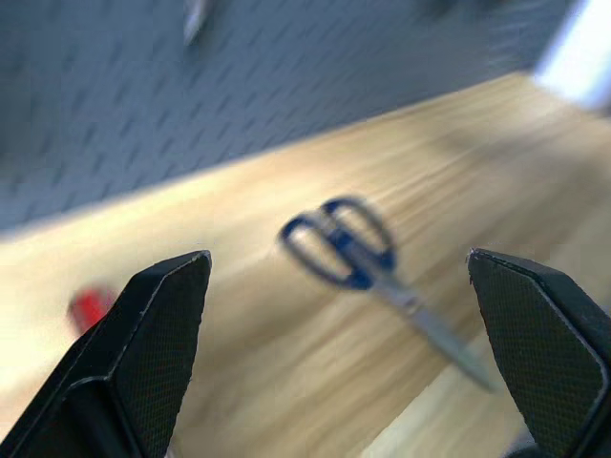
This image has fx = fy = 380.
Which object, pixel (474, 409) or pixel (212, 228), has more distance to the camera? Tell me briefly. Probably pixel (212, 228).
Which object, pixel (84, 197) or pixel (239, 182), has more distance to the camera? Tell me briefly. Probably pixel (239, 182).
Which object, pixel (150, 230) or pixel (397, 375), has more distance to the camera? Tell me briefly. Probably pixel (150, 230).
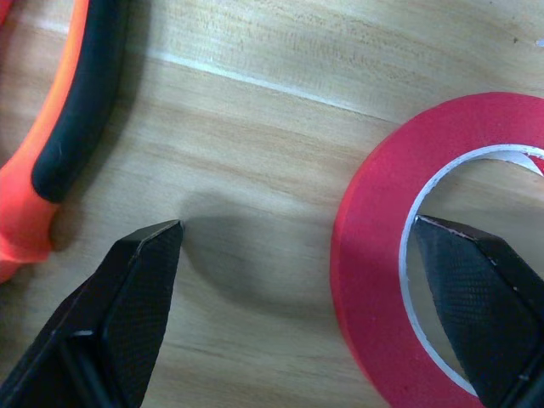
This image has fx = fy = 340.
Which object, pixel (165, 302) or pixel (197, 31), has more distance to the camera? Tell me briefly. Probably pixel (197, 31).
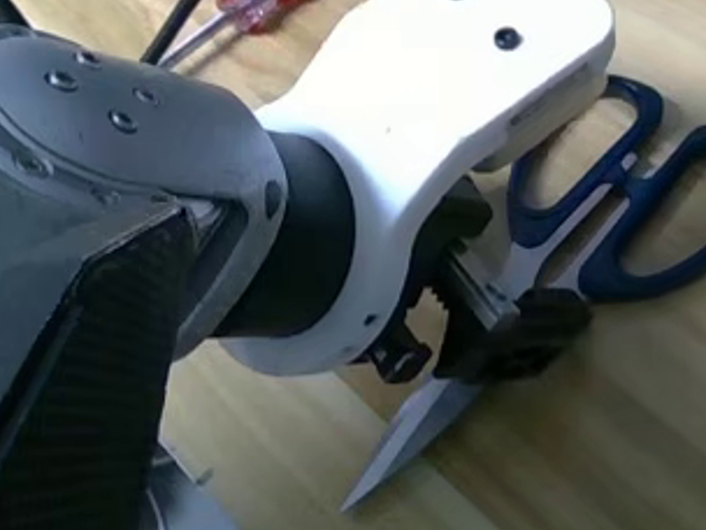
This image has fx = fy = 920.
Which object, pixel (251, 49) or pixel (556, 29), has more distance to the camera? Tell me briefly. Probably pixel (251, 49).
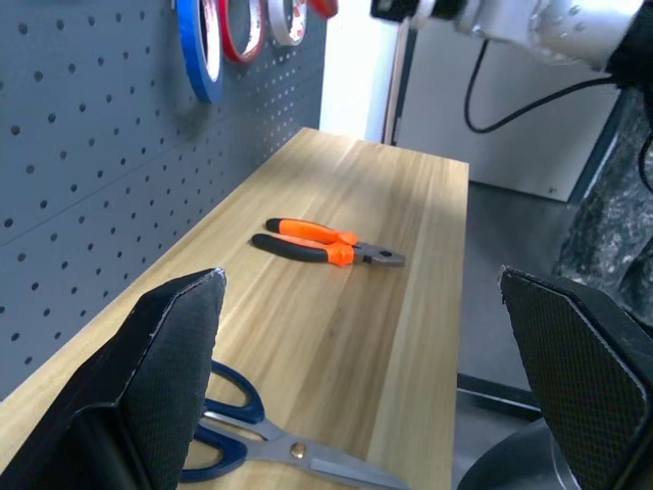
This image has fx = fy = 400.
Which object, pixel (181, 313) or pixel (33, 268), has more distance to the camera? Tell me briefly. Probably pixel (33, 268).
